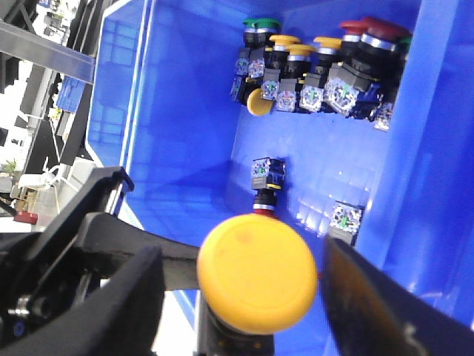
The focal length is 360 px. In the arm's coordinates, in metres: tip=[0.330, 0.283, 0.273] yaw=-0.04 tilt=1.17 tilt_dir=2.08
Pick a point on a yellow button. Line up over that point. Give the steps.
Yellow button: at (257, 274)
Going straight down, the gripper lands at: (244, 269)
Offset right in the image ≈ 0.010 m
Offset up in the image ≈ -0.005 m
Image right, in the arm's axes = (cos(yaw), sin(yaw)) = (cos(-0.04), sin(-0.04)) = (0.999, -0.040)
Image up, in the arm's axes = (-sin(yaw), cos(yaw)) = (0.040, 0.999)
Move = offset right × image right + offset up × image up = 0.010 × (0.999, -0.040) + (-0.005) × (0.040, 0.999) = (0.010, -0.005) m
Goal = tip + move = (0.330, 0.283) + (0.010, -0.005) = (0.340, 0.278) m
Length of the move = √(0.010² + (-0.005)²) = 0.011 m
Lined up before the move (within 0.02 m)? 0.011 < 0.02, so yes
